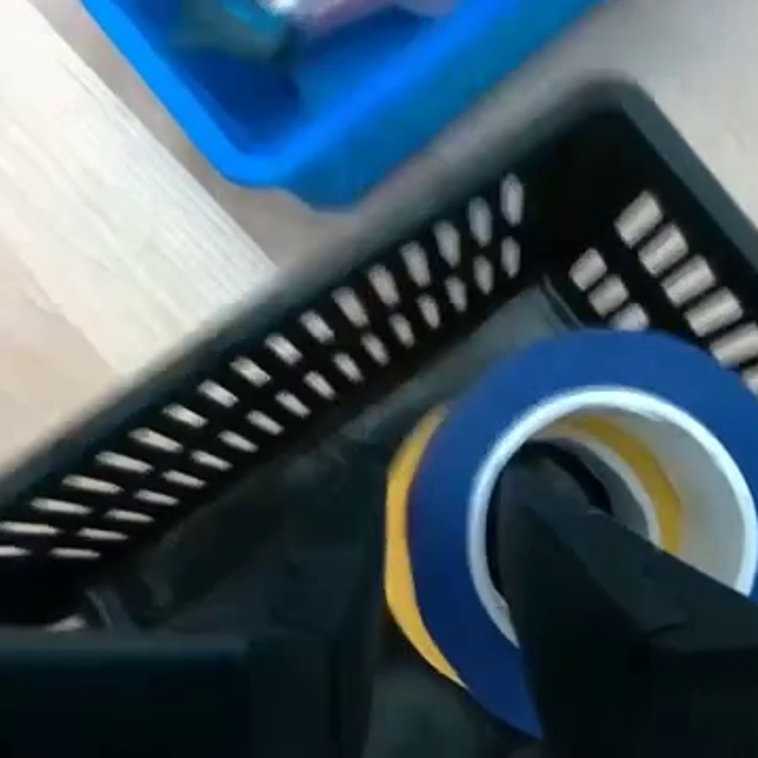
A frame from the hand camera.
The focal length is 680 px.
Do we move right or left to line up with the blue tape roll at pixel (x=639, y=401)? I'm going with right.
